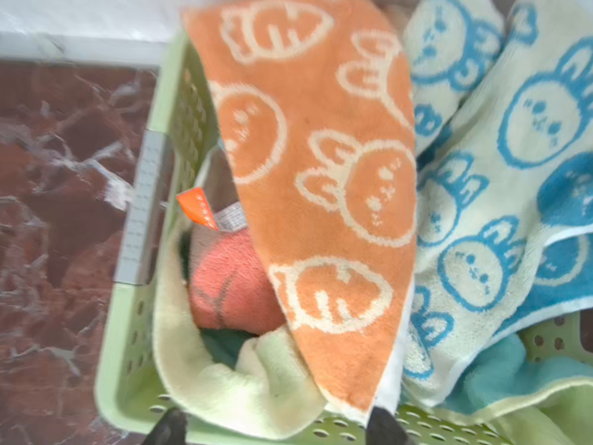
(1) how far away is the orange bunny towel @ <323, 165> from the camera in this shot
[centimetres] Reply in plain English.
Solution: Somewhere near 17.3 cm.
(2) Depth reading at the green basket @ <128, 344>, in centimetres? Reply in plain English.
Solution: Around 16.6 cm.
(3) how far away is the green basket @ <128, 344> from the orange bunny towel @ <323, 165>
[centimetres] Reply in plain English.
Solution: Best guess: 13.2 cm.
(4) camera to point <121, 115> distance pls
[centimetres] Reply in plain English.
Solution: Approximately 26.5 cm.
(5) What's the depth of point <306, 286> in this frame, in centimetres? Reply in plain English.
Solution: Around 16.6 cm.
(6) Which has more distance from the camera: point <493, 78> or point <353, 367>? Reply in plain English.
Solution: That would be point <493, 78>.
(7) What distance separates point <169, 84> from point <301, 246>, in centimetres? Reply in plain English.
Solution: It comes to 11.4 cm.
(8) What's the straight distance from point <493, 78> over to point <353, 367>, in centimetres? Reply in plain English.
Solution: I'd say 16.3 cm.
